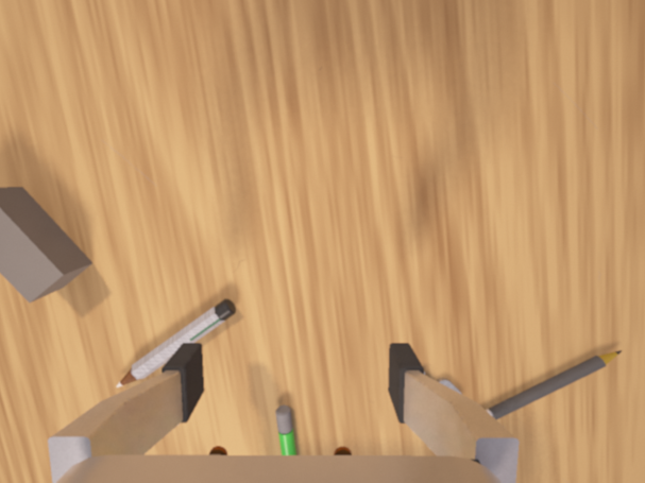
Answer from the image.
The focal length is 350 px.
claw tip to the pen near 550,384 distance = 169 millimetres
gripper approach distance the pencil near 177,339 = 39 millimetres
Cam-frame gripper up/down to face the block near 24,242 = Up
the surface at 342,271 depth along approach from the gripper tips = 51 millimetres
